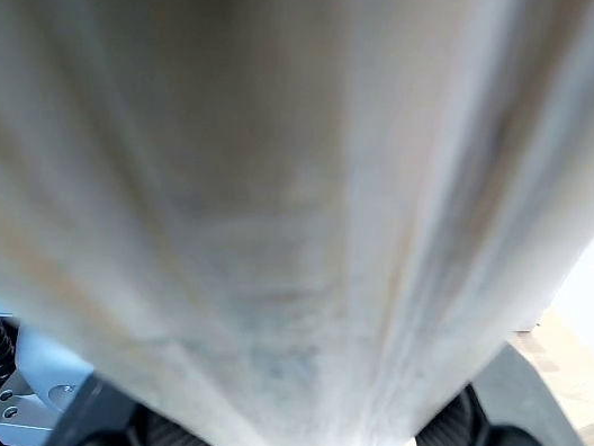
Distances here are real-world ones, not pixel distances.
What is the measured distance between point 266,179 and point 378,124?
0.015m

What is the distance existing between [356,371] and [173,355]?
0.030 meters

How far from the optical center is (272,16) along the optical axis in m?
0.038

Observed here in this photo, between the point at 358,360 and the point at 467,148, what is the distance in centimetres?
3.5

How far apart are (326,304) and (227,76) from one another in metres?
0.032

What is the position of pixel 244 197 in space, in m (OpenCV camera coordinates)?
(-0.007, -0.003, 0.044)

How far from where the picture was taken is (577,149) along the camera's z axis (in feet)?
0.145

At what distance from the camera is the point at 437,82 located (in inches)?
1.57

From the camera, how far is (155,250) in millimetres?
48

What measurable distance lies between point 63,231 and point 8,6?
0.026 meters

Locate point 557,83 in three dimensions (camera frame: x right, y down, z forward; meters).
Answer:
(0.031, -0.016, 0.041)

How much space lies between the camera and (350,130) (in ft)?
0.135

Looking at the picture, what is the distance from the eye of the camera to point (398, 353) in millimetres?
54

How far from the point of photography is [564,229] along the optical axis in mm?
49

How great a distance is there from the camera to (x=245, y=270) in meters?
0.048

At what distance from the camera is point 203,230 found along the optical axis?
0.046 meters

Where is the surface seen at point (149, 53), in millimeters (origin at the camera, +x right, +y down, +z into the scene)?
(-16, -18, 39)

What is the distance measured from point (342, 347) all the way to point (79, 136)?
0.046 meters
